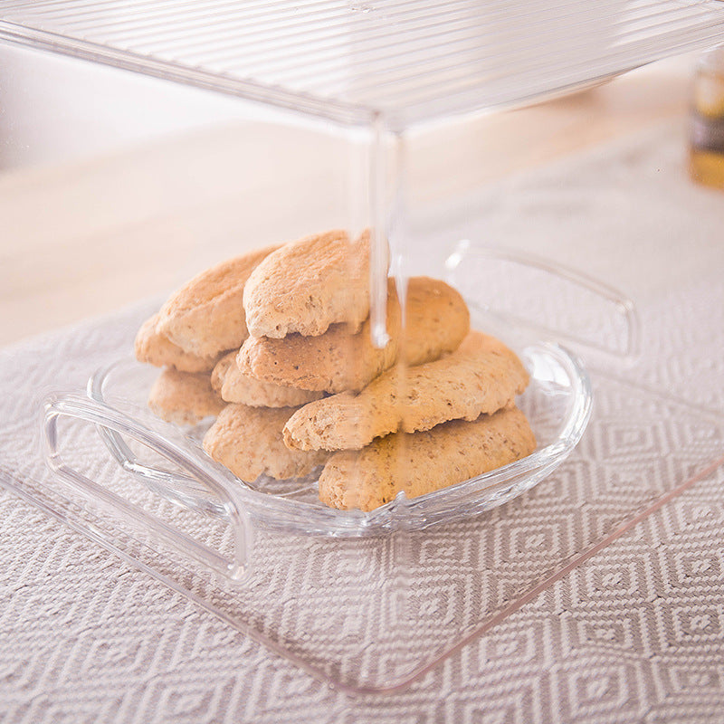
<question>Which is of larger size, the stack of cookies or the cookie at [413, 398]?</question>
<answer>The stack of cookies.</answer>
